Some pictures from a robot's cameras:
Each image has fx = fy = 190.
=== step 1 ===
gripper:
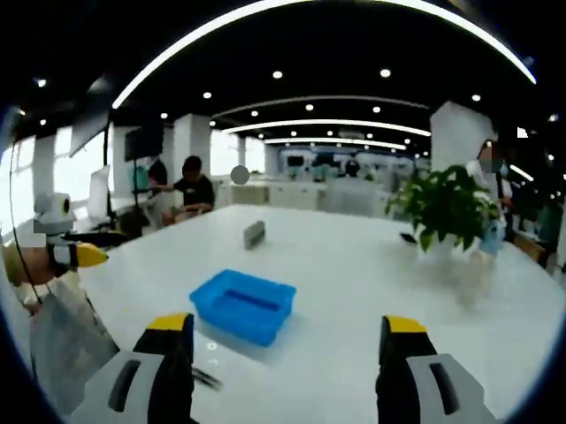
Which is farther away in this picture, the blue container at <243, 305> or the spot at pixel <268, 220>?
the spot at pixel <268, 220>
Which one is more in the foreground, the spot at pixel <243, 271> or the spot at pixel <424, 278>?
the spot at pixel <424, 278>
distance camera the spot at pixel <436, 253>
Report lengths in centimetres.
44.4 cm
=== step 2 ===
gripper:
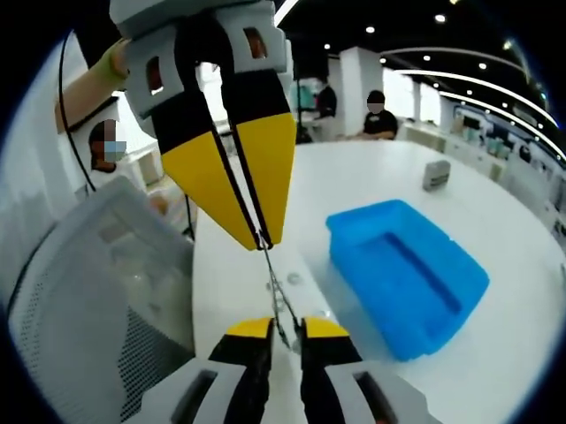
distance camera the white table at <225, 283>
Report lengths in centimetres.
20.1 cm
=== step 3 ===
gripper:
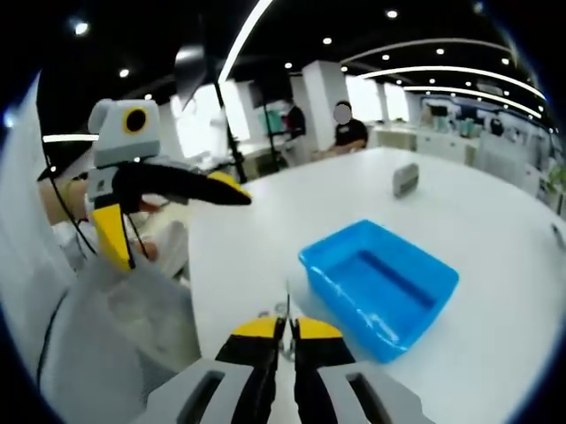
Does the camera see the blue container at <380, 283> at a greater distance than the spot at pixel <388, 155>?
no
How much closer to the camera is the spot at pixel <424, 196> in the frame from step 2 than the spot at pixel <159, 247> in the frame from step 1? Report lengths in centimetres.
41.7 cm
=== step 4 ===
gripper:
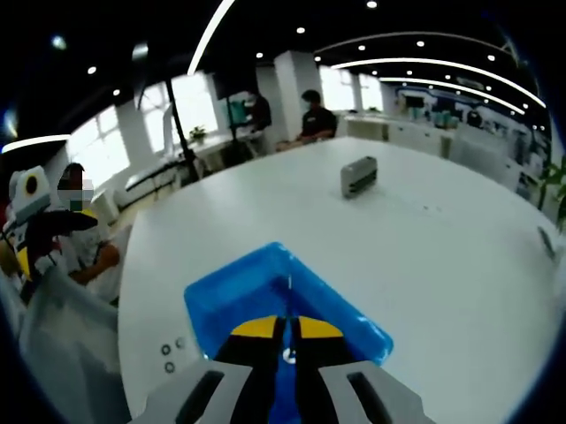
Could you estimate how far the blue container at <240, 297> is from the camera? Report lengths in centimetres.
21.0 cm
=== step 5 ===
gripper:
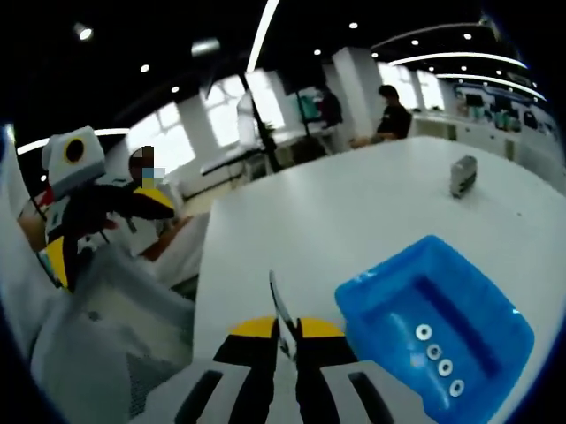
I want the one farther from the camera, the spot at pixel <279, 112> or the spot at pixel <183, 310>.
the spot at pixel <279, 112>
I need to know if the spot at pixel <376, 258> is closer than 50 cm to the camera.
yes
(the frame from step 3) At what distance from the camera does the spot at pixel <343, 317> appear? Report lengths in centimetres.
18.1 cm
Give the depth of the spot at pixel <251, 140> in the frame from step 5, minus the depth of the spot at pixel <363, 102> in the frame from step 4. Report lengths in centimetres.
-384.7 cm
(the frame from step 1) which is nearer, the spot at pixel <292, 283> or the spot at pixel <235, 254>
the spot at pixel <292, 283>
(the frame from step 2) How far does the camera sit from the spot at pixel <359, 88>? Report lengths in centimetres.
275.1 cm
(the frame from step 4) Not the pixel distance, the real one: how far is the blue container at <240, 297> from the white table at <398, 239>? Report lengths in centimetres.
24.6 cm
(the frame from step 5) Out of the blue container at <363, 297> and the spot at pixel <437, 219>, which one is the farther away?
the spot at pixel <437, 219>
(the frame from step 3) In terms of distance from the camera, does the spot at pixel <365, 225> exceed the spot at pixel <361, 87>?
no
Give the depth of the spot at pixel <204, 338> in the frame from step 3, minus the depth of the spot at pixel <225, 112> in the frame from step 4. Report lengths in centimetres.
-144.4 cm
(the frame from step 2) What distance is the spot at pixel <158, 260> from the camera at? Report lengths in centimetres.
19.8 cm
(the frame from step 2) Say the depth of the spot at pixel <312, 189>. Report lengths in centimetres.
37.9 cm
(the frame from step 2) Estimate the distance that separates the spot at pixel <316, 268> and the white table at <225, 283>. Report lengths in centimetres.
10.6 cm
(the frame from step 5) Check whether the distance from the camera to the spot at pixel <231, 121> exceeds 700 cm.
no
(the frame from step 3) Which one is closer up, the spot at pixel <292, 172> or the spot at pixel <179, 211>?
the spot at pixel <292, 172>
